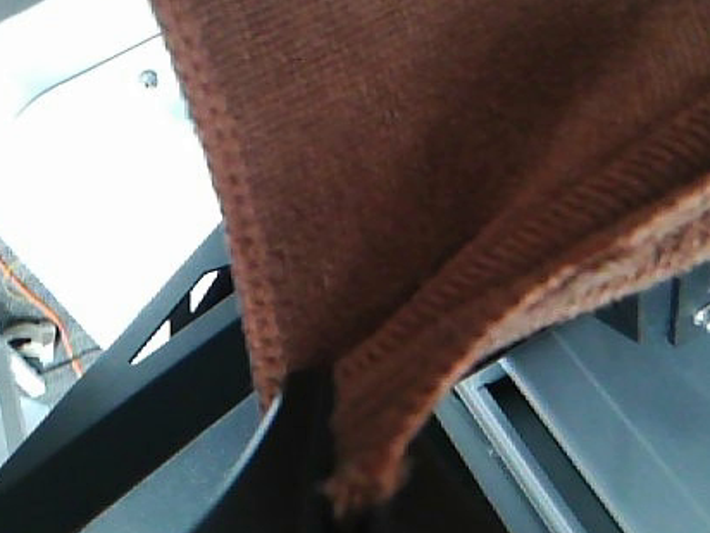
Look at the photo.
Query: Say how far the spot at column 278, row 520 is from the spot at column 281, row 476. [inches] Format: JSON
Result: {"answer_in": 0.3}
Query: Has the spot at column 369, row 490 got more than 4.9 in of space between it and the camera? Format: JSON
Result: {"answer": false}
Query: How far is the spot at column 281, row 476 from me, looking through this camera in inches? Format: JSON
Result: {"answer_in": 3.5}
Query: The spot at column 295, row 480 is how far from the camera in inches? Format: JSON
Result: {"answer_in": 3.5}
